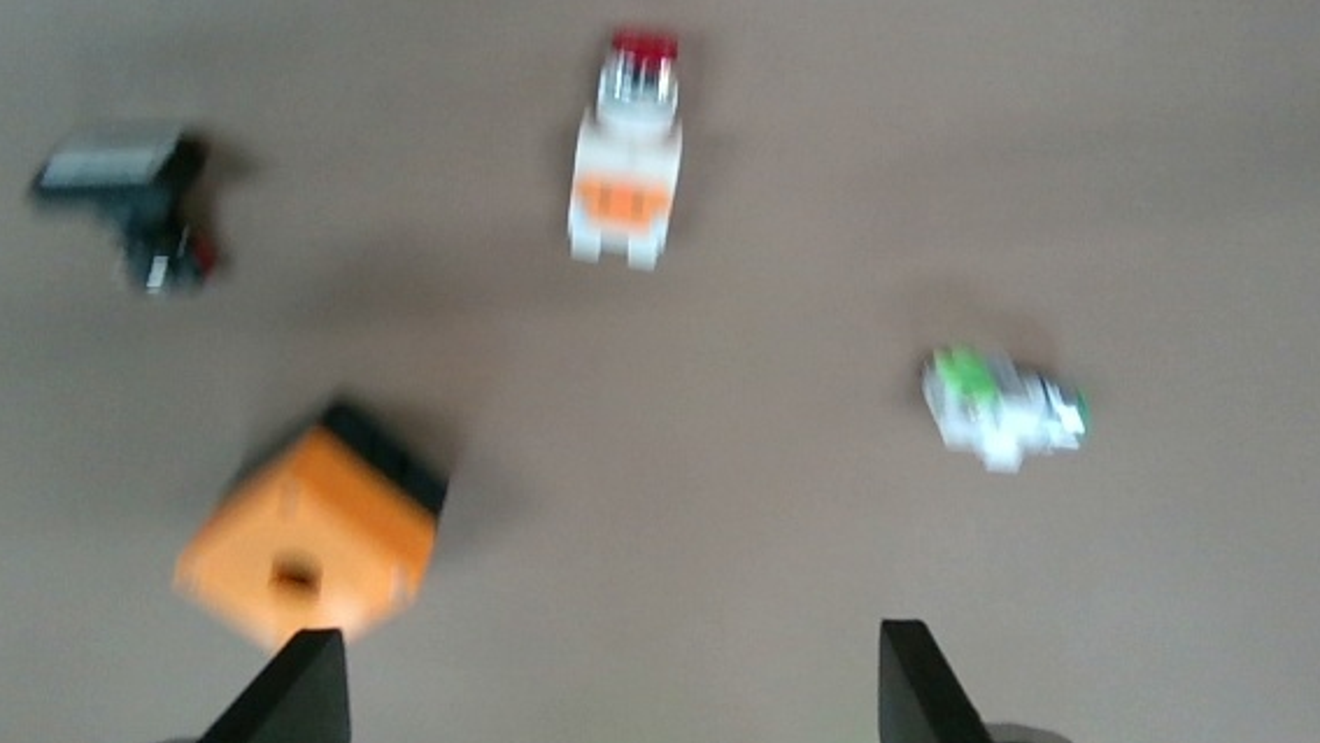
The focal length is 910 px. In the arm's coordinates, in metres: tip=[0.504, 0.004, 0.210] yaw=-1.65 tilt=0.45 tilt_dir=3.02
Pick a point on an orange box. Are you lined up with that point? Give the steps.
Orange box: pixel (320, 539)
Where the gripper would land: (654, 204)
Error right in the picture ≈ -0.135 m
Error up in the picture ≈ -0.121 m
Picture right, in the arm's axes = (cos(yaw), sin(yaw)) = (cos(-1.65), sin(-1.65)) = (-0.079, -0.997)
Picture up, in the arm's axes = (-sin(yaw), cos(yaw)) = (0.997, -0.079)
Move = error right · picture right + error up · picture up = -0.135 · (-0.079, -0.997) + (-0.121) · (0.997, -0.079) = (-0.110, 0.144) m
Goal = tip + move = (0.504, 0.004) + (-0.110, 0.144) = (0.394, 0.148) m
Length of the move = √((-0.110)² + 0.144²) = 0.181 m
Lined up (within 0.02 m)? 0.181 ≥ 0.02, so no
